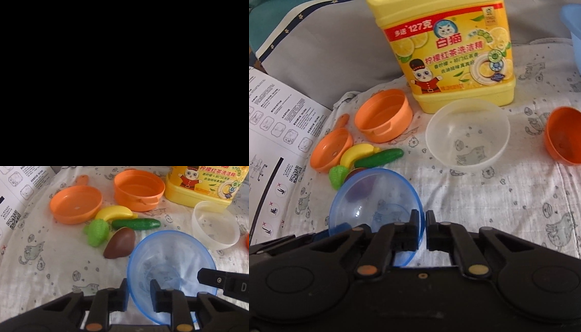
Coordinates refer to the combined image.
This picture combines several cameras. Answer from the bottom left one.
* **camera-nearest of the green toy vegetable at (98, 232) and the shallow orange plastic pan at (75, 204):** the green toy vegetable
